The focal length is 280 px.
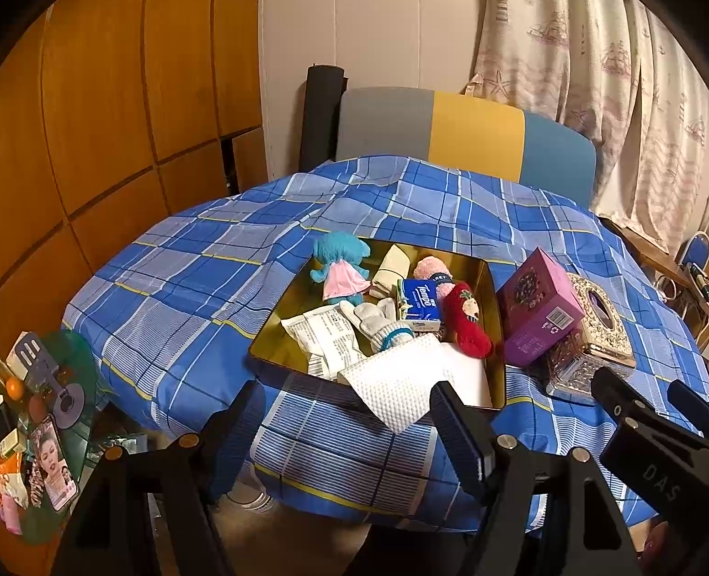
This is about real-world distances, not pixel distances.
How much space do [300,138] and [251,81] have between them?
436 mm

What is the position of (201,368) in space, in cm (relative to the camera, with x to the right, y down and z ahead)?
(-20.0, 10.2, 31.8)

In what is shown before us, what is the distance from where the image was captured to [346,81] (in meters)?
1.070

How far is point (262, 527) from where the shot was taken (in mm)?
519

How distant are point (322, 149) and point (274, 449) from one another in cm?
121.8

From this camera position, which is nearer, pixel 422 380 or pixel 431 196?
pixel 422 380

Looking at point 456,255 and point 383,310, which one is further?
point 456,255

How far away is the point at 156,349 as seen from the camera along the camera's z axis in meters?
0.339

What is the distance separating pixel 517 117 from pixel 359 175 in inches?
28.26

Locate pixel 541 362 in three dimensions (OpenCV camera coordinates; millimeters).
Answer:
(258, 97, 316)

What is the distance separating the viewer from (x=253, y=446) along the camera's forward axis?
0.813 ft

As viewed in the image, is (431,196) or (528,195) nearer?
(431,196)

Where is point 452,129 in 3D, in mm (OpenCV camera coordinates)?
(385, -626, 931)

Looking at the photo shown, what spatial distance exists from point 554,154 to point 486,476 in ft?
4.152

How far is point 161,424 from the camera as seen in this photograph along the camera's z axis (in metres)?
0.283

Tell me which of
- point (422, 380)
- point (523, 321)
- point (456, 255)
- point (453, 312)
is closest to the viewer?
point (422, 380)

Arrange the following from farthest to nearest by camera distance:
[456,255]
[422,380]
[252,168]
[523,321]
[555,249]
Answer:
[252,168]
[555,249]
[456,255]
[523,321]
[422,380]

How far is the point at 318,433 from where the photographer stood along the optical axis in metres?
0.263

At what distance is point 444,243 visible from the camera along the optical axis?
56.6 centimetres

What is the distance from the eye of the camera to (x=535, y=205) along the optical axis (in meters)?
0.787

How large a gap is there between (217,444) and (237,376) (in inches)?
10.72

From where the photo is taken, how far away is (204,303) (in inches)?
16.59

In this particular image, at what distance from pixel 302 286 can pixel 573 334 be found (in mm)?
373
